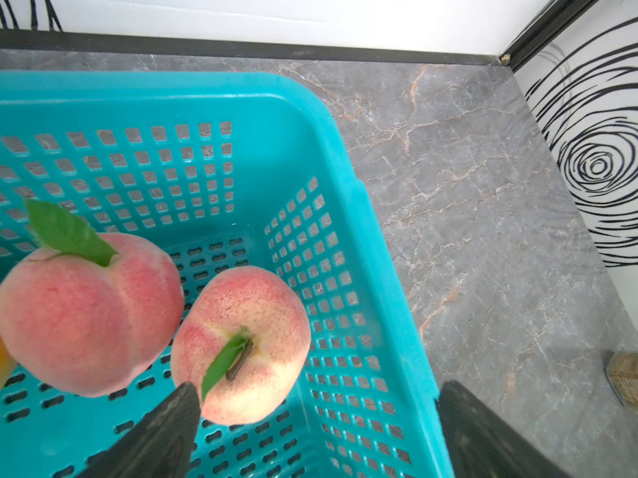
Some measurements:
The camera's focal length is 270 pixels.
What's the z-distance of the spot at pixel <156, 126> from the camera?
around 5.0 inches
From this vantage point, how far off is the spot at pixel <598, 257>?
around 15.1 inches
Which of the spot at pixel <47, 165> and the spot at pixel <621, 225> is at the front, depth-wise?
the spot at pixel <47, 165>
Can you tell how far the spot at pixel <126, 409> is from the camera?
around 6.4 inches
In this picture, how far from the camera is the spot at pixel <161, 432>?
around 2.8 inches
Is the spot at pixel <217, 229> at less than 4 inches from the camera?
no
